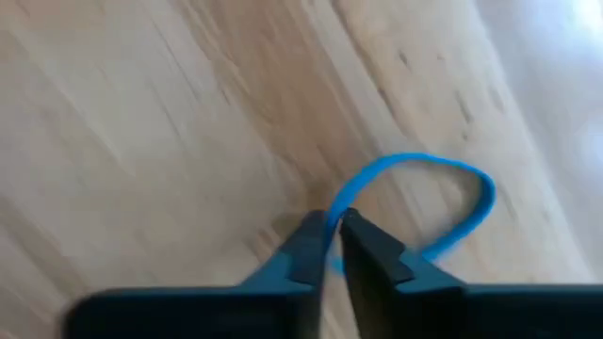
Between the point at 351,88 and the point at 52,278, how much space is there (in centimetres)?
12.3

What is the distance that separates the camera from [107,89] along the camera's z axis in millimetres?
96

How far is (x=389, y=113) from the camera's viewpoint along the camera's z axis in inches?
4.41

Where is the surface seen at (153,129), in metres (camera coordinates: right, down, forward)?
(-0.051, -0.013, 0.101)

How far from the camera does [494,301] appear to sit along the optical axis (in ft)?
0.11

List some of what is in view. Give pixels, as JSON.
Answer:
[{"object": "blue rubber band", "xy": [443, 192]}]

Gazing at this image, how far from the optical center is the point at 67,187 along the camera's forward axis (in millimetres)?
100

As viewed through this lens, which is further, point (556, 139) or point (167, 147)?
point (556, 139)

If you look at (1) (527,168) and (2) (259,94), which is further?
(1) (527,168)

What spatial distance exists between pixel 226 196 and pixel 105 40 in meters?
0.06

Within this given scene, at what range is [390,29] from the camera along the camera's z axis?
0.11m

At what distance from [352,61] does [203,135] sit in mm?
57

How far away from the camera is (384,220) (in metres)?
0.12

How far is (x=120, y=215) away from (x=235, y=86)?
0.194 ft

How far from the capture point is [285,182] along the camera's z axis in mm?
111

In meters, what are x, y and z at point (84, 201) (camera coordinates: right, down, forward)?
(-0.075, 0.010, 0.102)

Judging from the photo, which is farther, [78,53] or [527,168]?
[527,168]

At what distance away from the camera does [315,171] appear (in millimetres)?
112
